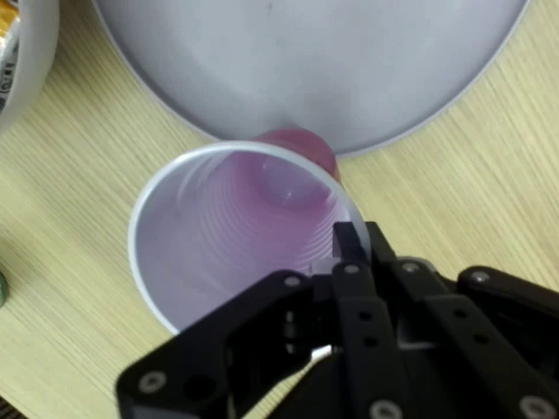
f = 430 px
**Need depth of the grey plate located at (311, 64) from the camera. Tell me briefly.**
Approximately 27.4 cm.

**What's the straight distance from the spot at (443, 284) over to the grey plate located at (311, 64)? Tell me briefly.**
The distance is about 18.8 cm.

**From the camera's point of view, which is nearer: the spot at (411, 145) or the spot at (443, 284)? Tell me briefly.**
I'd say the spot at (443, 284).

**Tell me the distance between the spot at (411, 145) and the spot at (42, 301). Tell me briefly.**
I get 33.4 cm.

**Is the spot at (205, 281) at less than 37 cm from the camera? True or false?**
True

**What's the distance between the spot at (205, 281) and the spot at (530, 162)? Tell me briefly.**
That's roughly 23.2 cm.

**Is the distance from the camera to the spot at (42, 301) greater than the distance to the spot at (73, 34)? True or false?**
True

